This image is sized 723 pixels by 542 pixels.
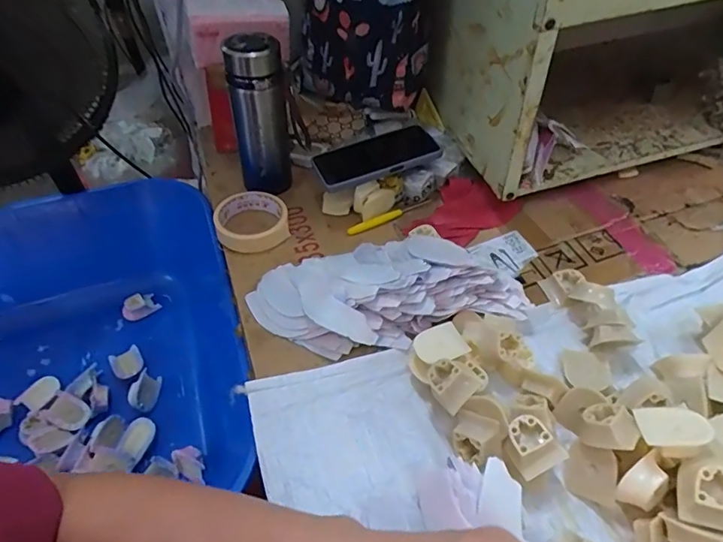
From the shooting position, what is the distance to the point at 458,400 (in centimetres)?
43.0

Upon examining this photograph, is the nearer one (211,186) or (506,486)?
(506,486)

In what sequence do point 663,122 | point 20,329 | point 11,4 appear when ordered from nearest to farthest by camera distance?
1. point 11,4
2. point 663,122
3. point 20,329

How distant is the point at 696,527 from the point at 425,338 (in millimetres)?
252

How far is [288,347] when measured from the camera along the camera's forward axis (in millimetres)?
518

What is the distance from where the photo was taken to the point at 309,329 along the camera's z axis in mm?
513

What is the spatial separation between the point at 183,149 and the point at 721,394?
107.2cm

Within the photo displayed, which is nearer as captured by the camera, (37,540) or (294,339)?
(37,540)

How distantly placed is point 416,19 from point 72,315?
2.328ft

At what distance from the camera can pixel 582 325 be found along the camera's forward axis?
0.515m

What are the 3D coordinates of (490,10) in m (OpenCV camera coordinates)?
(0.141, -0.285, 0.530)

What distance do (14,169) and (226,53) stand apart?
13.16 inches

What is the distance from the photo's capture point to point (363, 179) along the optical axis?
61.2 cm

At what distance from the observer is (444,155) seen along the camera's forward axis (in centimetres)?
64.8

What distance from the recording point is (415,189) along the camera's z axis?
2.151 feet

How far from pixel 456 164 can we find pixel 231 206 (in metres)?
0.309

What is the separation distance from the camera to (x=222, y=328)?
72.6cm

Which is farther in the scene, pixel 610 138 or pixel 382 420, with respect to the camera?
pixel 610 138

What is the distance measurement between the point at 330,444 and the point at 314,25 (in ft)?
1.599

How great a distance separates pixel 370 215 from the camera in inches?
25.54

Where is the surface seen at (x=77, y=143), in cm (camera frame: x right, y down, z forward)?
(-38.1, -17.2, 65.3)

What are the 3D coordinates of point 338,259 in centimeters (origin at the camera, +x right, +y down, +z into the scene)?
(-2.7, -1.4, 57.1)

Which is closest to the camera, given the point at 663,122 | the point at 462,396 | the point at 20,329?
the point at 462,396
